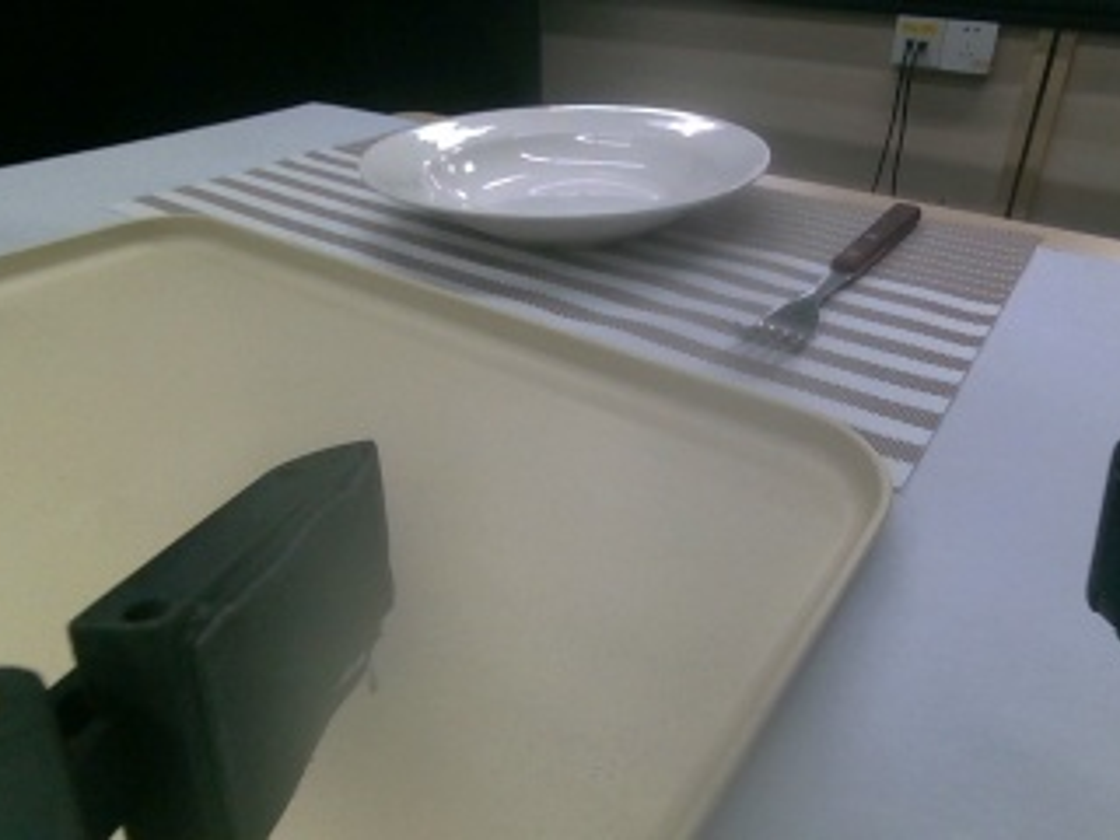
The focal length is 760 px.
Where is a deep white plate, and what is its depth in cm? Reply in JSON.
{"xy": [572, 173], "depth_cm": 45.6}
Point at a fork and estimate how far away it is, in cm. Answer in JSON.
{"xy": [789, 327], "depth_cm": 30.7}
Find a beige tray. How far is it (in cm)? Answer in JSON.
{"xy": [638, 516], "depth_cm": 20.8}
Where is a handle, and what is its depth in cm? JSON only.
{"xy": [897, 222], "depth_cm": 39.0}
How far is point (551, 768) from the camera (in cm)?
14.7
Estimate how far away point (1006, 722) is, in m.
0.160
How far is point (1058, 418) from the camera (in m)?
0.256
